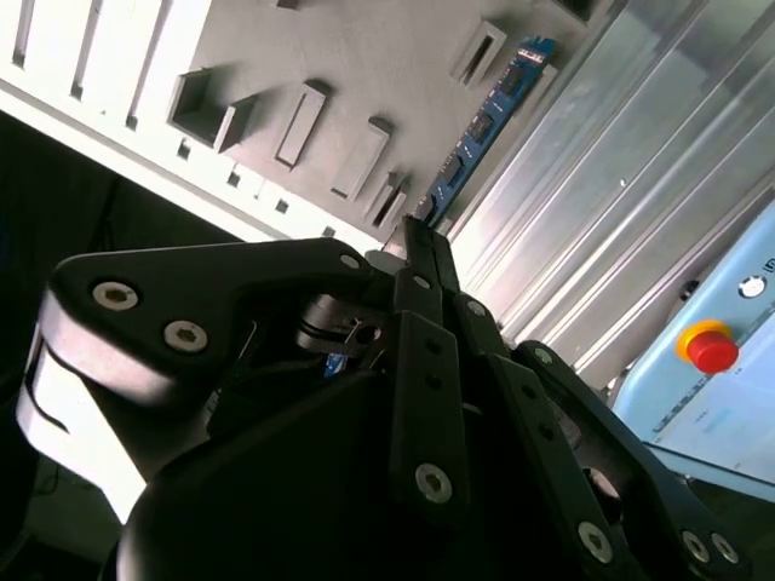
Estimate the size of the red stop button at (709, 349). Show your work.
Physical span ≈ 3.0 cm
Opposite edges: (696, 336), (729, 368)
Span in pixels = √((729 - 696)² + (368 - 336)²) = 46 px
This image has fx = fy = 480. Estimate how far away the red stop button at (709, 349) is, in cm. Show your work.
Distance = focal length × physical span / span in pixels = 480 × 3.0 / 46 = 31.3 cm
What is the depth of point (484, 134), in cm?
16.1
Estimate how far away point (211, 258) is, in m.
0.092
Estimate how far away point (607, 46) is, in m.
0.294
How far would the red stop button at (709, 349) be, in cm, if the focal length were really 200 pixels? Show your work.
Distance = focal length × physical span / span in pixels = 200 × 3.0 / 46 = 13.0 cm
